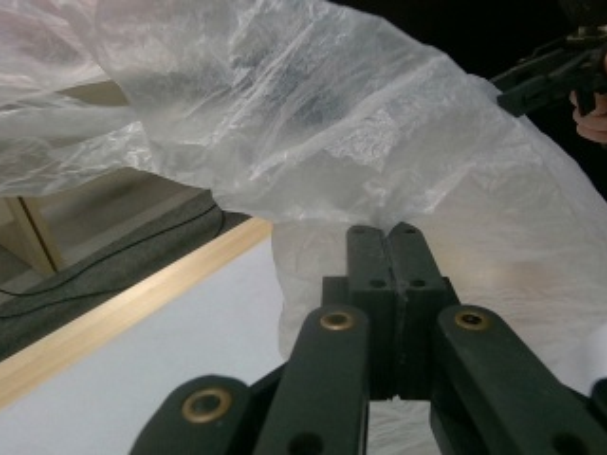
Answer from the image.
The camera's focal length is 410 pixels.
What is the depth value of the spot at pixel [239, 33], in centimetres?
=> 14.5 cm
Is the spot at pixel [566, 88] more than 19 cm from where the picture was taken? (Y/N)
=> Y
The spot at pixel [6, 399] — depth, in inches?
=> 14.7 in
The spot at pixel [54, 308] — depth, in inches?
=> 54.7 in
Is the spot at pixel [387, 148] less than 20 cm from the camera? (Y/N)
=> Y
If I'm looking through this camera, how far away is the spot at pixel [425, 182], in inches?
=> 5.2 in
